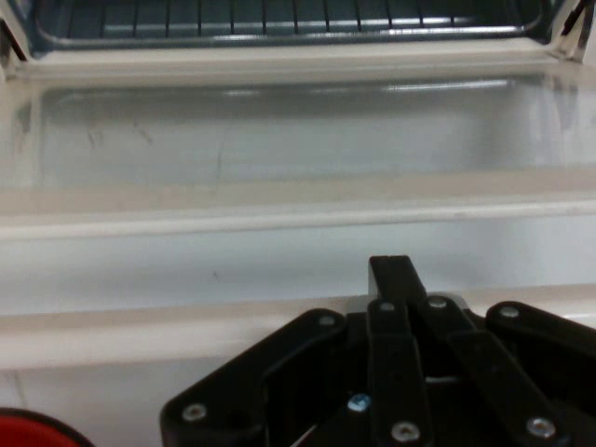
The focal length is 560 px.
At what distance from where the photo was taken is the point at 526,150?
1.439ft

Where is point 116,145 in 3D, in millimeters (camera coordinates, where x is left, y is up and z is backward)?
(143, 61, -446)

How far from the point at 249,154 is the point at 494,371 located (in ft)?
1.164

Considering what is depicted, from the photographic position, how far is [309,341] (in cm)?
13.3

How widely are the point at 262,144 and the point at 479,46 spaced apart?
0.195 m

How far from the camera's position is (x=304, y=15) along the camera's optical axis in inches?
18.87

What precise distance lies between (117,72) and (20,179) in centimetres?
11.4

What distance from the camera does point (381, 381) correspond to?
109mm

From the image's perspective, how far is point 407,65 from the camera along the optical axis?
1.538 ft

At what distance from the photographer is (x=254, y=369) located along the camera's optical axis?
0.122 metres

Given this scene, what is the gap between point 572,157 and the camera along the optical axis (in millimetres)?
429

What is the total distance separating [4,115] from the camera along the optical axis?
437 mm

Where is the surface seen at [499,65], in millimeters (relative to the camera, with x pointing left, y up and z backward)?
(-166, 130, -470)

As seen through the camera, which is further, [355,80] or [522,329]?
[355,80]

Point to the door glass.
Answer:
(280, 129)

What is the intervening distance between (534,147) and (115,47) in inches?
13.35

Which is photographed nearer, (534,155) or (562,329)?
(562,329)
